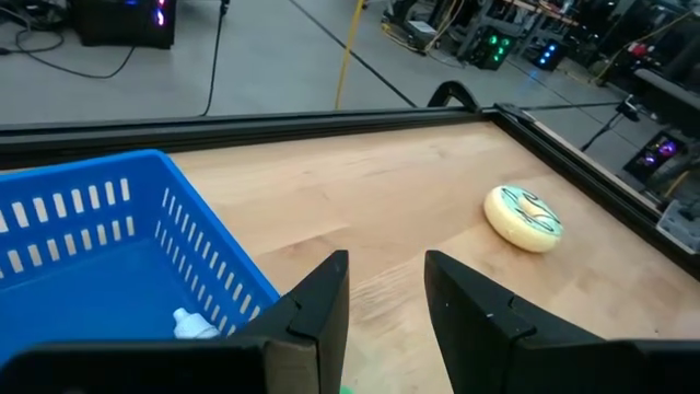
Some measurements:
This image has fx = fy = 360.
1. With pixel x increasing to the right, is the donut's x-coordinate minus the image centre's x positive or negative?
Positive
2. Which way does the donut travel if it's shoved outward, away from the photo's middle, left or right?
Right
